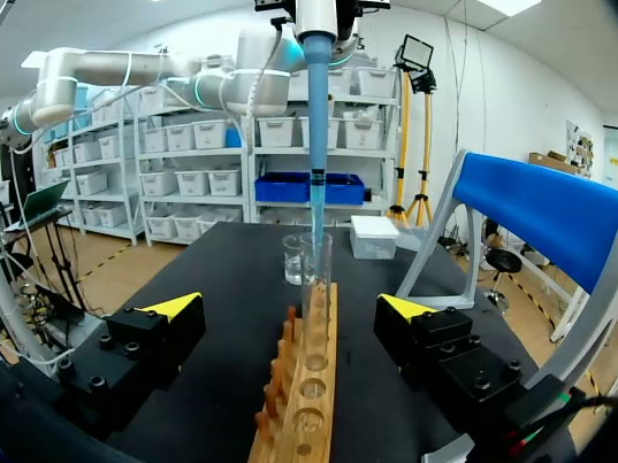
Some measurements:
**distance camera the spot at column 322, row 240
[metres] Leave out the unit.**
0.15

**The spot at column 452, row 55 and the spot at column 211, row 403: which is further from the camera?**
spot at column 452, row 55

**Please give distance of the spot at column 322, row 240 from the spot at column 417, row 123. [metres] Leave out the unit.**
2.44

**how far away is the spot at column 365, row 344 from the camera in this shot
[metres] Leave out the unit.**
0.32

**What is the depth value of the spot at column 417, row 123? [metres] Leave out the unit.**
2.07

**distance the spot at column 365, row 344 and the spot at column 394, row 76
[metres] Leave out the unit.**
1.88

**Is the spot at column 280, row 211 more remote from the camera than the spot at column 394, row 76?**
yes

